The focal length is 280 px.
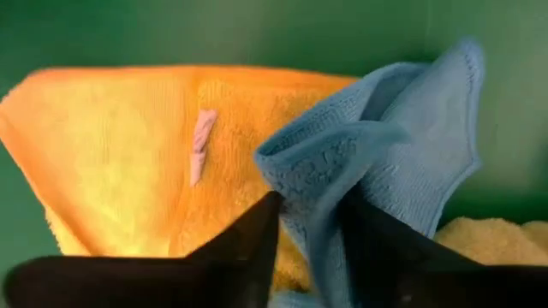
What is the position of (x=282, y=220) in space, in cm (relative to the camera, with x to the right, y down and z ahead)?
(0.2, 2.5, 11.0)

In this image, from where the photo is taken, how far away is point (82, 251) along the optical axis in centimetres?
14.7

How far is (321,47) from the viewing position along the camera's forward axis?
0.434ft

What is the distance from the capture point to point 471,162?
0.406 feet

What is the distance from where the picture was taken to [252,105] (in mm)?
136

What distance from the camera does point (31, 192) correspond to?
0.148 m

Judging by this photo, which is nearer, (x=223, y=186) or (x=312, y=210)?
(x=312, y=210)

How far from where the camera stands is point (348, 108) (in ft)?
0.362

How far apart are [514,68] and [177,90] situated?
0.168 metres

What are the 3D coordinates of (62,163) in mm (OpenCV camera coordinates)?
(-110, 4, 141)

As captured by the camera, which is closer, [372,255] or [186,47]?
[372,255]

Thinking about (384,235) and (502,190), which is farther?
(502,190)

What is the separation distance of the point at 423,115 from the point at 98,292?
119 mm

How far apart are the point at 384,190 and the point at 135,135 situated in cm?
12.0

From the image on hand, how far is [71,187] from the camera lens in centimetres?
14.4

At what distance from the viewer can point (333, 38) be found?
0.131 m

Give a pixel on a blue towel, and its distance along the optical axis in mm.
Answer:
[385, 162], 109 mm

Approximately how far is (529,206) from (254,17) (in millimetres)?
187
